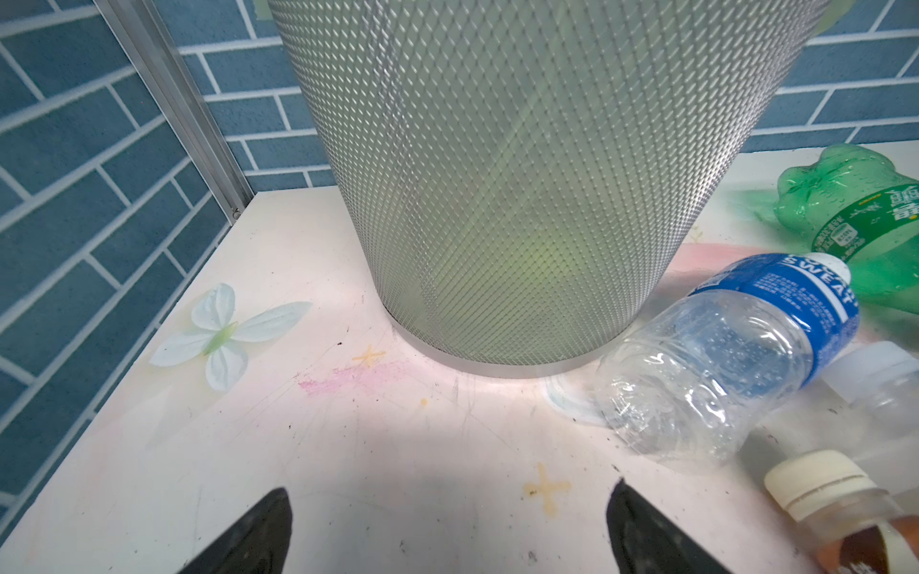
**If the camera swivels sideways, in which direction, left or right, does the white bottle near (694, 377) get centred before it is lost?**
right

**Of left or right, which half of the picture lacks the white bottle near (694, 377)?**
left

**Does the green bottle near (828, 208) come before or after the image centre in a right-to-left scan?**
before

